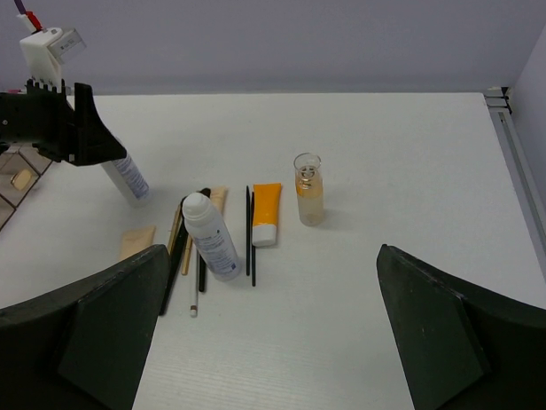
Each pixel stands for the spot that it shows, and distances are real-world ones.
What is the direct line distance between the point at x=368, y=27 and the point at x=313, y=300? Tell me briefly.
It comes to 493 millimeters.
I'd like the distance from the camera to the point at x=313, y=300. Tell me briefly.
Close to 445 millimeters.
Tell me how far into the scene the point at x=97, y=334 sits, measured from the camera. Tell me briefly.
Somewhere near 90 millimeters.
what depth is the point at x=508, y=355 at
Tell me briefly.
It's 65 millimeters away.
